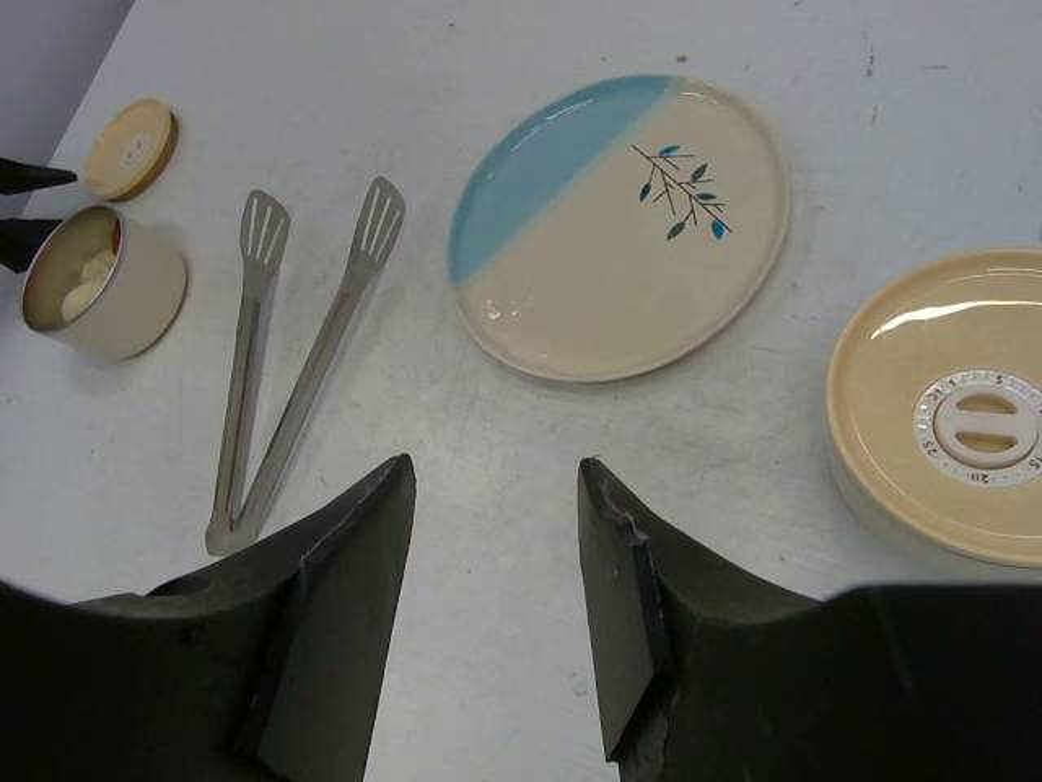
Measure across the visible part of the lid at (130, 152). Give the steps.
Real size ≈ 11.2 cm
Opposite edges: (96, 195), (167, 107)
Size in pixels = √((167 − 96)² + (195 − 107)²) = 113 px
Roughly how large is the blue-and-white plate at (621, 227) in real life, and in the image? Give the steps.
Real size ≈ 20.5 cm
Opposite edges: (461, 307), (778, 148)
Size in pixels = √((778 − 461)² + (307 − 148)²) = 355 px
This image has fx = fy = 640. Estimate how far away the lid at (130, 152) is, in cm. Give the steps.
Depth = focal length × real size ÷ size in pixels = 640 × 11.2 ÷ 113 = 63.4 cm
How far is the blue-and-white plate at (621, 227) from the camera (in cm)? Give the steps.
Depth = focal length × real size ÷ size in pixels = 640 × 20.5 ÷ 355 = 37.0 cm
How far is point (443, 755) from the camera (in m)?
0.326
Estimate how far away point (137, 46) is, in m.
0.725
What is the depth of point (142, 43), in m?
0.722
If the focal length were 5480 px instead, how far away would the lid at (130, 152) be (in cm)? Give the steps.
Depth = focal length × real size ÷ size in pixels = 5480 × 11.2 ÷ 113 = 543.2 cm
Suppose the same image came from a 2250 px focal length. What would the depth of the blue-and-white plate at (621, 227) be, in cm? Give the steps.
Depth = focal length × real size ÷ size in pixels = 2250 × 20.5 ÷ 355 = 129.9 cm
